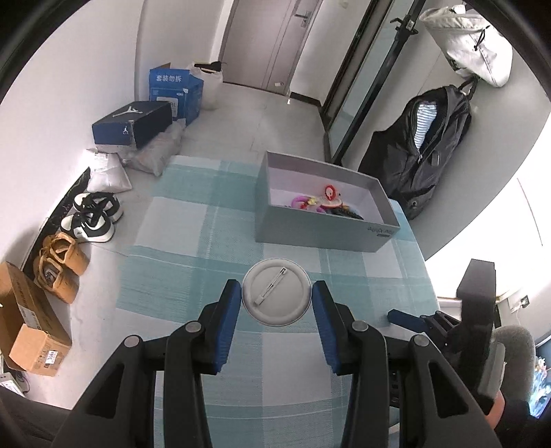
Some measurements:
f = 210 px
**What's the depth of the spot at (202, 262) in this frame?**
8.3in.

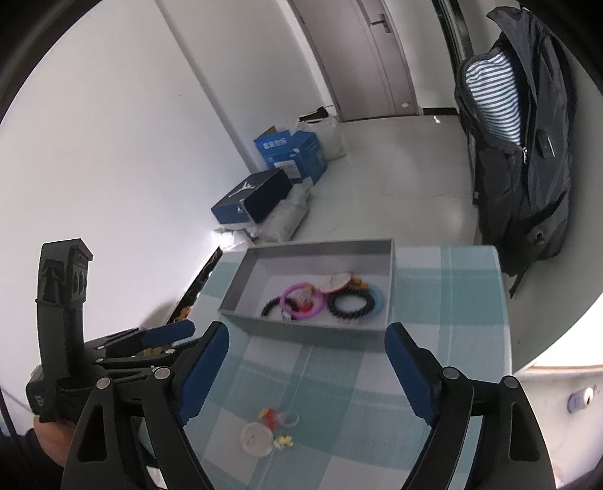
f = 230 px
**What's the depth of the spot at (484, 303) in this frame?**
7.5in.

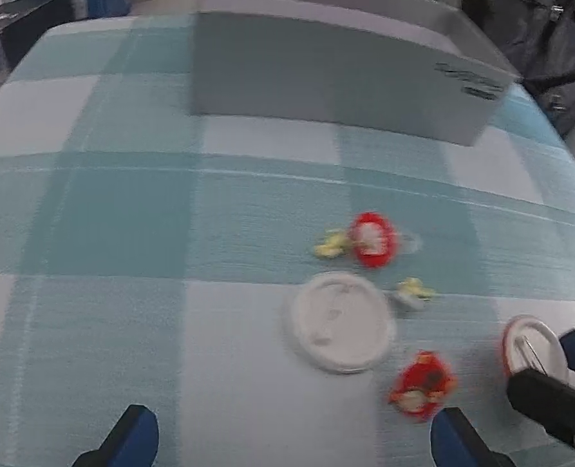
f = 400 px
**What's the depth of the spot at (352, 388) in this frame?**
5.3in.

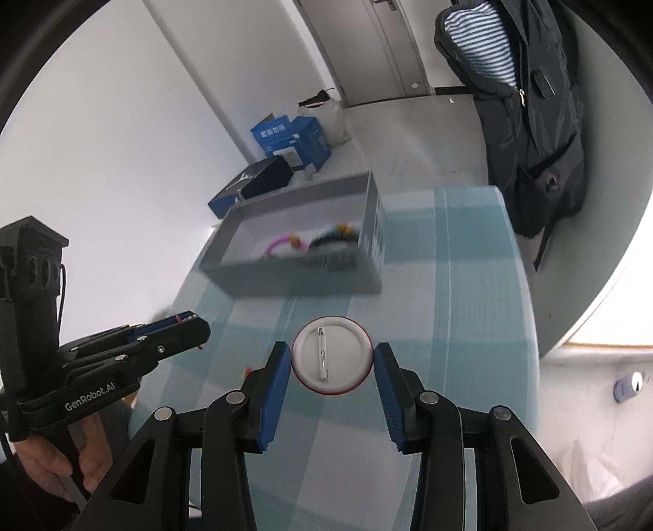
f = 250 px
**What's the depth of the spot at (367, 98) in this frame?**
73.6in.

